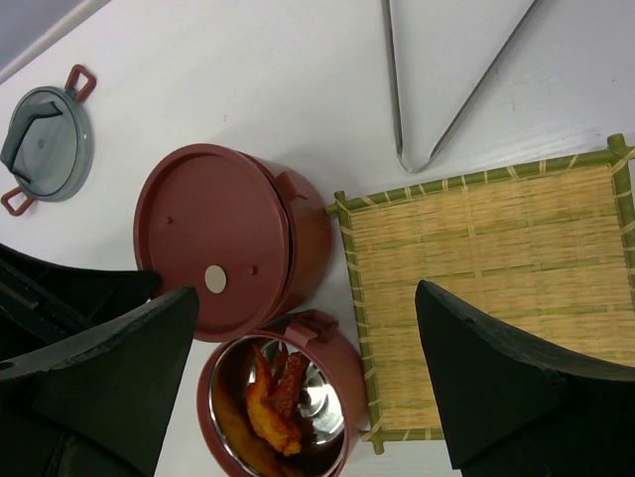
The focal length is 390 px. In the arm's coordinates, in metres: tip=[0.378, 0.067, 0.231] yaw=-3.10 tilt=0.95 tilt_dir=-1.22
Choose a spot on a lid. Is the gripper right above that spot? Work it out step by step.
Lid: pixel (210, 218)
Going straight down, the gripper lands at: (406, 266)
Offset right in the picture ~ -0.134 m
Offset up in the picture ~ 0.041 m
Picture right, in the arm's axes = (cos(yaw), sin(yaw)) = (cos(-3.10), sin(-3.10)) = (-0.999, -0.042)
Picture up, in the arm's axes = (-sin(yaw), cos(yaw)) = (0.042, -0.999)
Move = offset right * picture right + offset up * picture up = -0.134 * (-0.999, -0.042) + 0.041 * (0.042, -0.999) = (0.136, -0.035) m
New position = tip + move = (0.378, 0.067) + (0.136, -0.035) = (0.514, 0.032) m
Distance to move = sqrt(0.136**2 + (-0.035)**2) = 0.140 m
Lined up (within 0.02 m)? 0.140 >= 0.02, so no
